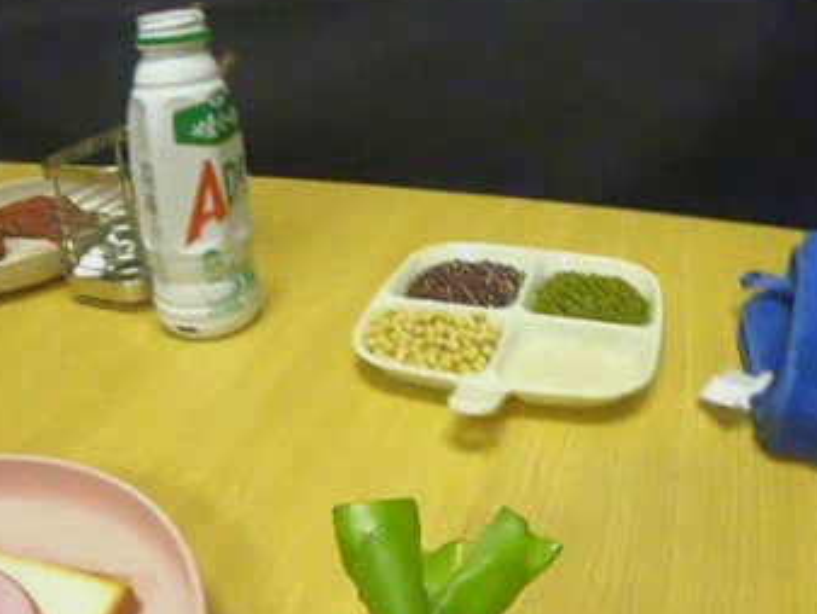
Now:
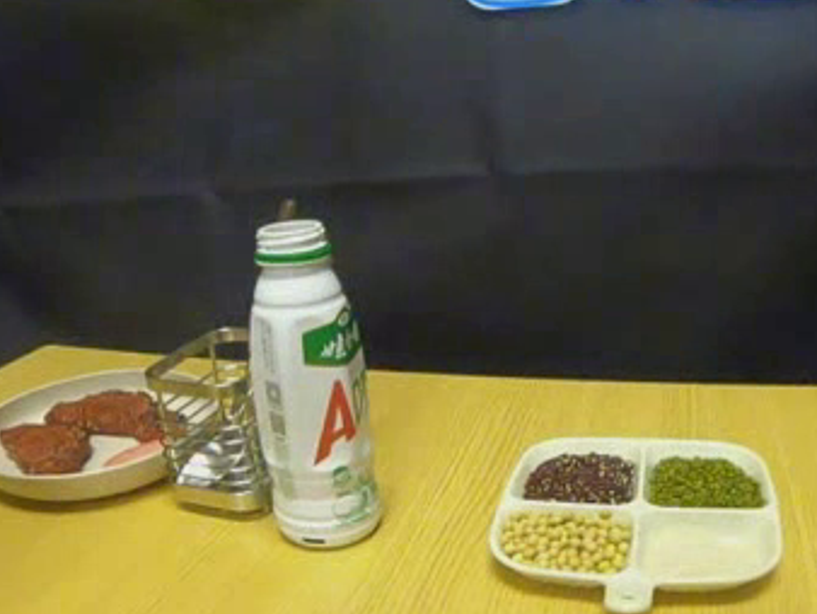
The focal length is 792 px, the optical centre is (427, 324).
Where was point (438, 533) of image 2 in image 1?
[311, 327]
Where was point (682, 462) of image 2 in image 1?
[576, 277]
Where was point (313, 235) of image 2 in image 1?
[190, 20]
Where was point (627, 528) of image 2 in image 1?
[497, 332]
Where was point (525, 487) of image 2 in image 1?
[406, 286]
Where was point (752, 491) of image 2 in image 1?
[640, 310]
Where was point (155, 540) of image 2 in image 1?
[43, 331]
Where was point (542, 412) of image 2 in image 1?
[448, 222]
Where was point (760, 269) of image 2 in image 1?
[694, 108]
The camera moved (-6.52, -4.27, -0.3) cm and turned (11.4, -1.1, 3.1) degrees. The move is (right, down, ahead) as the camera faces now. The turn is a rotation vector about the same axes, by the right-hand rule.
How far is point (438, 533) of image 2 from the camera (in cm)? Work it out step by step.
Same point in image 1: (311, 327)
Lens distortion: too large to triangulate
Depth ≈ 47.0 cm
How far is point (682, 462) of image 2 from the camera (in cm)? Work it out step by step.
Same point in image 1: (576, 277)
Lens distortion: too large to triangulate
Depth ≈ 49.0 cm
